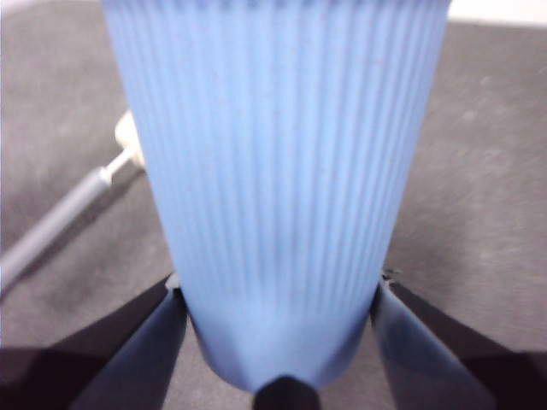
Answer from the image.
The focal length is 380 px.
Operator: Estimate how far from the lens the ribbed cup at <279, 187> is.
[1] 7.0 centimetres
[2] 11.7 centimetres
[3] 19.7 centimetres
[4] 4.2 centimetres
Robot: 1
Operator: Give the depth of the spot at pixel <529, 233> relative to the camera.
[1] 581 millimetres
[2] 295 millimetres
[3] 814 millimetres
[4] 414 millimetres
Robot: 2
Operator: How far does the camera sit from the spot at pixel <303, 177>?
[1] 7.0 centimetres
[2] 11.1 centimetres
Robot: 1
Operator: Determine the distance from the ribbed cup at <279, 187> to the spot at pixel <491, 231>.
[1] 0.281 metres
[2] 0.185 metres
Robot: 1
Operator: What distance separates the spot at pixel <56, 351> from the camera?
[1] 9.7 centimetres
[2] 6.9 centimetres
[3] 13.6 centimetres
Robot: 2
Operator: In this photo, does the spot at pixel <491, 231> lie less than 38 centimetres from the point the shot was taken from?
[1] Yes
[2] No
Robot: 1
